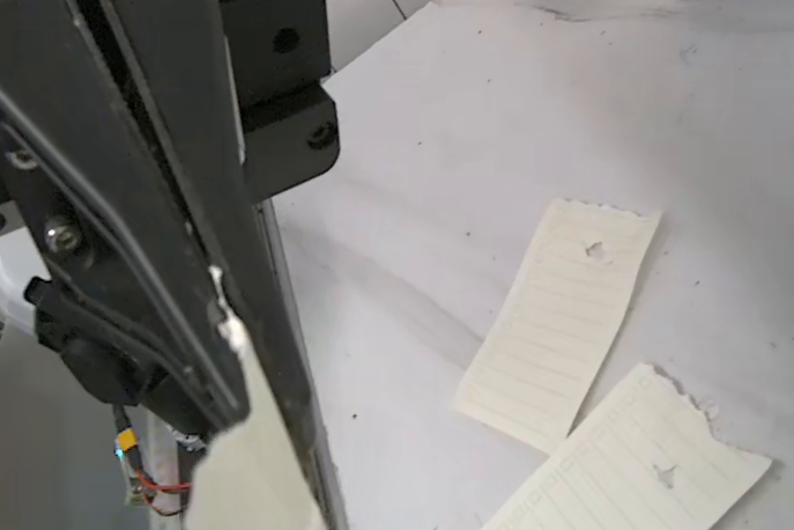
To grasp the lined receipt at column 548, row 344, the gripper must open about 6.2 centimeters.
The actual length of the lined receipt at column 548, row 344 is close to 12.7 centimeters.
